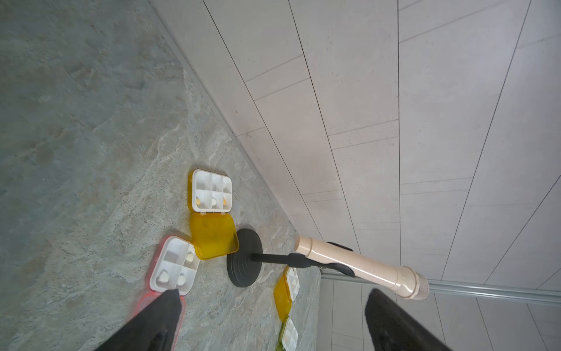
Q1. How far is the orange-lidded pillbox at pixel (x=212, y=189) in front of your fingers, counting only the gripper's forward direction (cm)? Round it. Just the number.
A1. 23

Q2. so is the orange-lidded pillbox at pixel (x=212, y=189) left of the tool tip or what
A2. Yes

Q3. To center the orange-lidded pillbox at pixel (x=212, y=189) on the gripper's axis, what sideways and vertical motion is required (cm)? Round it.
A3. left by 10; down by 7

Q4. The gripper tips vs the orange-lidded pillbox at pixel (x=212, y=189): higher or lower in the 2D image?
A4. Lower

